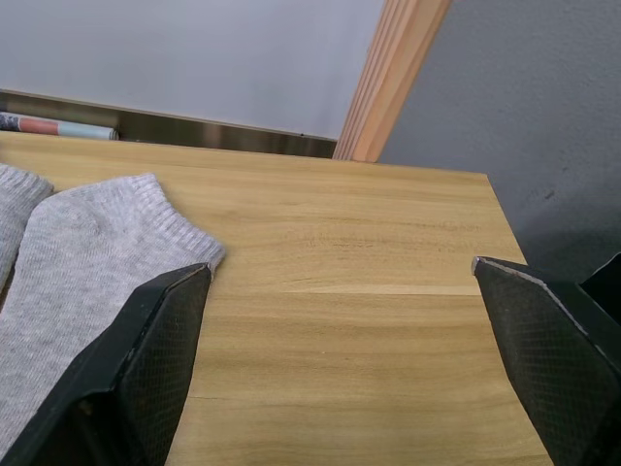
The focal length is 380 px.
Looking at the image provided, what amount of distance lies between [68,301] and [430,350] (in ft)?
0.532

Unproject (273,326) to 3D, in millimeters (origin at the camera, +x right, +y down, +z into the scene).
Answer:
(-17, 43, 172)

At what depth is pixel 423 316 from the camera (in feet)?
0.622

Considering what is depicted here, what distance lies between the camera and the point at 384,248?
0.210 m

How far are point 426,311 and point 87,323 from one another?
15.5 cm

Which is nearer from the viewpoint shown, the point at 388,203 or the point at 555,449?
the point at 555,449

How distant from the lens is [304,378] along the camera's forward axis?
15.9cm

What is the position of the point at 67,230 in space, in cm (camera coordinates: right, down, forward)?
(-11.6, -0.1, 17.9)

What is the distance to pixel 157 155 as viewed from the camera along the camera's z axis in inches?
9.10

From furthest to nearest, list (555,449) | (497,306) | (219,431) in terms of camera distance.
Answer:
1. (219,431)
2. (497,306)
3. (555,449)

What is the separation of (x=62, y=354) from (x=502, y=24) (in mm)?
594

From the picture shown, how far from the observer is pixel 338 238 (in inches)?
8.21

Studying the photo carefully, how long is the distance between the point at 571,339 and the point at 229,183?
193 millimetres

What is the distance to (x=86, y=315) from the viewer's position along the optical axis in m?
0.157

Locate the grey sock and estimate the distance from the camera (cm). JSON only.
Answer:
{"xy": [78, 263], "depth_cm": 17.1}

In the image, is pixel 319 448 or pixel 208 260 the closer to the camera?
pixel 319 448

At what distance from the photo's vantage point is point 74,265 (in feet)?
0.559

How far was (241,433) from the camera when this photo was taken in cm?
14.5
